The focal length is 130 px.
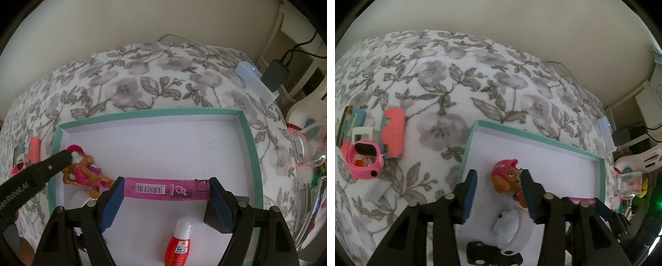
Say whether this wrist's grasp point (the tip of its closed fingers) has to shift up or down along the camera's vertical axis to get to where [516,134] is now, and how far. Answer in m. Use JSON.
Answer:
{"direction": "up", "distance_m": 0.043}

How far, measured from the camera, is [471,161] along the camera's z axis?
0.506 feet

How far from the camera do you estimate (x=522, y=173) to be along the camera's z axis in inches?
4.25

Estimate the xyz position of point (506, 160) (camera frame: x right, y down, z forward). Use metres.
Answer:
(0.010, 0.022, 0.141)

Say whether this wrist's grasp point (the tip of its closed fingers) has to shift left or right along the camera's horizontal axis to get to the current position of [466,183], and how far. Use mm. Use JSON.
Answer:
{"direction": "left", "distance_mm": 23}

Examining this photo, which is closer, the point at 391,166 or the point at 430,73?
the point at 391,166

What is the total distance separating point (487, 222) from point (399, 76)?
11.16 inches

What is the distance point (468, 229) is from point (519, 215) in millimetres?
69

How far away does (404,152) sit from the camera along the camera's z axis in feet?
0.44

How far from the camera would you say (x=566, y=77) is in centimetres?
32.0

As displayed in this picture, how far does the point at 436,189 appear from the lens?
0.13 meters

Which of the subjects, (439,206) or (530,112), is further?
(530,112)

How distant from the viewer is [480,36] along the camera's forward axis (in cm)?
26.4

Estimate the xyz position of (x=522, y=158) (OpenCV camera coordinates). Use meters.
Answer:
(0.035, 0.026, 0.177)

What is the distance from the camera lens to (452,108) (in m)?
0.17

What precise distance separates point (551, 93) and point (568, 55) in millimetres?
201

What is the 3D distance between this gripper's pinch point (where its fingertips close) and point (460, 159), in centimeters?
5.5

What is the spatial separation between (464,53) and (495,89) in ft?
0.40

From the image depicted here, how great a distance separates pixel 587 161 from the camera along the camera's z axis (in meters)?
0.22

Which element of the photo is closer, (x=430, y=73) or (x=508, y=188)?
(x=508, y=188)

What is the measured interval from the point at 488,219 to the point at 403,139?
15.4cm

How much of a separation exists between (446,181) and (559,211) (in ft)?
0.42

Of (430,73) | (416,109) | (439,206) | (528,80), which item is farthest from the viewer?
(528,80)

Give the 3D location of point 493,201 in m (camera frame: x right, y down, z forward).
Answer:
(-0.005, 0.077, 0.147)

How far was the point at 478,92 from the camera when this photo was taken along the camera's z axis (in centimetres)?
19.5

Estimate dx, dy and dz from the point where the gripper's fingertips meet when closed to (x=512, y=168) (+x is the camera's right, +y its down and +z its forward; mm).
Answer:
(15, -5, 2)

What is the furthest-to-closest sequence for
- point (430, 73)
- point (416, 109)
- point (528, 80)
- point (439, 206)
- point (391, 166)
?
point (528, 80) → point (430, 73) → point (416, 109) → point (391, 166) → point (439, 206)
